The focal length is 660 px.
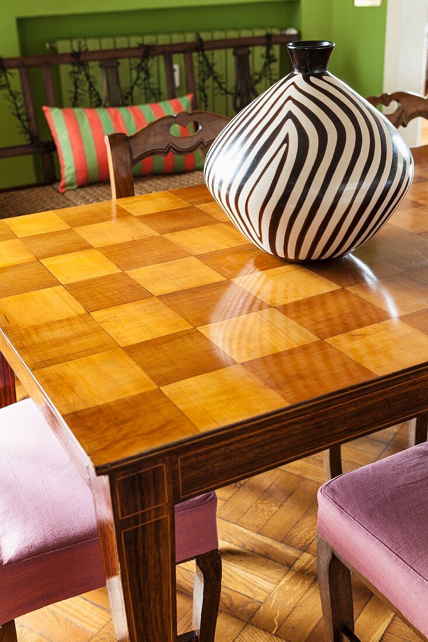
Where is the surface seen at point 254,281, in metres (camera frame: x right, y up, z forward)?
(0.06, 0.06, 1.03)

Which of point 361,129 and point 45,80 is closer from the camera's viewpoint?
point 361,129

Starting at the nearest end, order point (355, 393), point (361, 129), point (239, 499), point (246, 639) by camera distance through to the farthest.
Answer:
point (355, 393) → point (361, 129) → point (246, 639) → point (239, 499)

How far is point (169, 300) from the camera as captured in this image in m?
0.97

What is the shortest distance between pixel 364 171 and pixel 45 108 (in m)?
2.15

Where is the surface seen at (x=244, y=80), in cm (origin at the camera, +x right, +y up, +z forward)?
(16, 122, 337)

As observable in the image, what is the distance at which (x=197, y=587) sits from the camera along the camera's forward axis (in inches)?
42.7

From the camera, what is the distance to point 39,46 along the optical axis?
10.2 feet

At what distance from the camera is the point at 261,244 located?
1.07 meters

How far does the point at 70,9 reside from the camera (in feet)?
9.78

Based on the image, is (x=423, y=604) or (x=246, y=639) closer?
(x=423, y=604)

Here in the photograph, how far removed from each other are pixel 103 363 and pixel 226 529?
86 centimetres

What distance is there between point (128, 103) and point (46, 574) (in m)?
2.73

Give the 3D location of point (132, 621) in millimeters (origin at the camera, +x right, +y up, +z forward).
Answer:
(-94, -349, 770)

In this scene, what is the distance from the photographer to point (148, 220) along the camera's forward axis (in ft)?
4.30

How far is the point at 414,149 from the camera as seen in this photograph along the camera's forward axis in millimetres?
1754

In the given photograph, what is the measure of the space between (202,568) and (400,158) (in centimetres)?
71

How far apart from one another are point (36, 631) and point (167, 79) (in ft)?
8.37

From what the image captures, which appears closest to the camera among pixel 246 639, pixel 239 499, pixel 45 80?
pixel 246 639

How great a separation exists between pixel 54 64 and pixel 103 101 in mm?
280

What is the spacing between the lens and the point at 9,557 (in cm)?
90

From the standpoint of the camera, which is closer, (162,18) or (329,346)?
(329,346)

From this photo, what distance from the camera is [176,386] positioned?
0.76m
